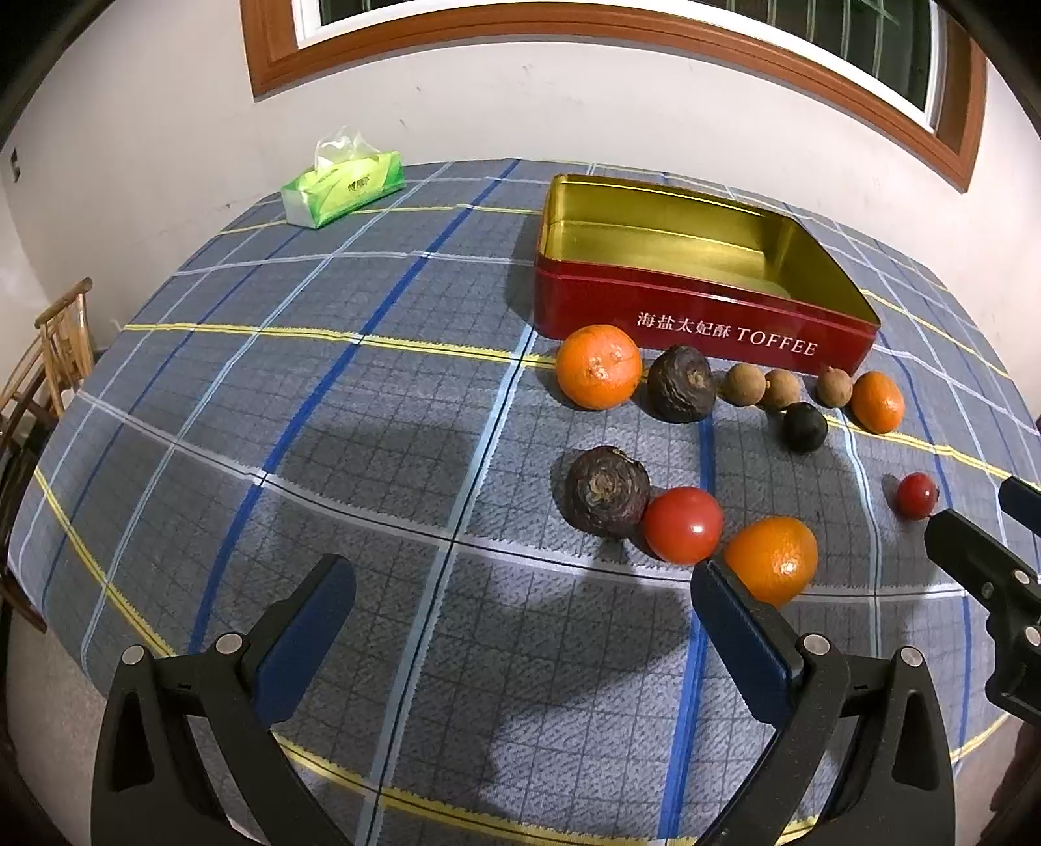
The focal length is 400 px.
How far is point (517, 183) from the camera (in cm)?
40.7
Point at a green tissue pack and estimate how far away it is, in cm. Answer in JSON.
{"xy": [352, 174], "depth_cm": 35.0}
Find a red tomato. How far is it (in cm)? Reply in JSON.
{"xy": [684, 518], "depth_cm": 13.4}
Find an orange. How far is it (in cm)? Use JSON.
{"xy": [771, 553], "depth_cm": 11.9}
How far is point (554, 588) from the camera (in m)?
0.145
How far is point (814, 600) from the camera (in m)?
0.132
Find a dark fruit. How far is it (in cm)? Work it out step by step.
Position in the image: (609, 486)
Edge pixels: (592, 533), (620, 449)
Apparent size = sqrt((620 - 592)**2 + (533 - 449)**2) = 89 px
Physical size ~ 3.4 cm
Depth = focal length * physical size / apparent size = 400 * 3.4 / 89 = 15.3 cm
